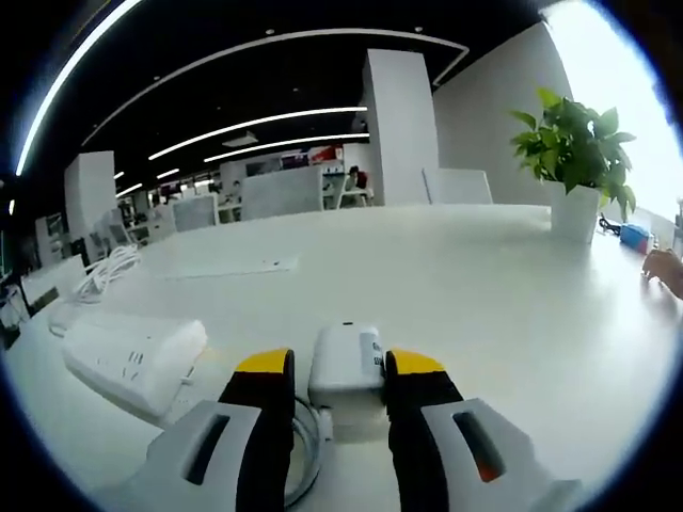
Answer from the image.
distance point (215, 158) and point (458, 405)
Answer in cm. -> 515.4 cm.
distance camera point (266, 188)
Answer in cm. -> 109.3 cm.
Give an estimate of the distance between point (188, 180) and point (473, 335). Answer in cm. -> 540.7 cm.
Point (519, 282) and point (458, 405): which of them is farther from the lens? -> Point (519, 282).
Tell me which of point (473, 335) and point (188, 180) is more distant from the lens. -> Point (188, 180).
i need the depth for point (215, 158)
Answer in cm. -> 393.8 cm.
